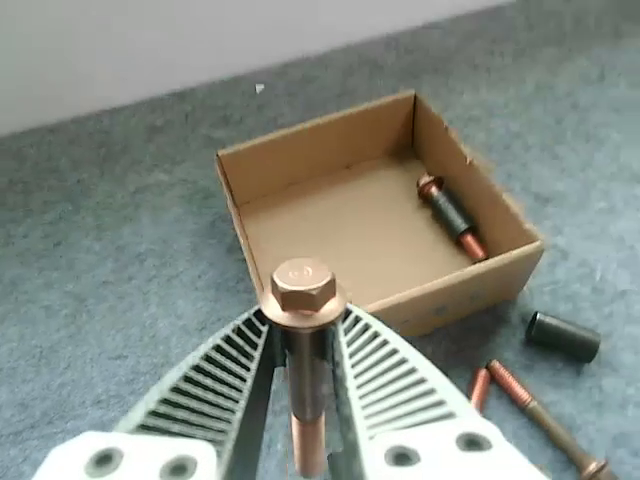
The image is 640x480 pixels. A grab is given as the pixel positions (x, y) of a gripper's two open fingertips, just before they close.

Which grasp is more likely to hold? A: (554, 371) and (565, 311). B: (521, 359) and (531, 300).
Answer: A

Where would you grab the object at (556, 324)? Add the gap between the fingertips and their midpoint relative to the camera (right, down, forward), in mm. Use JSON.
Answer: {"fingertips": [[550, 370], [566, 312]], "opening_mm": 39, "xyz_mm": [137, 57, 258]}

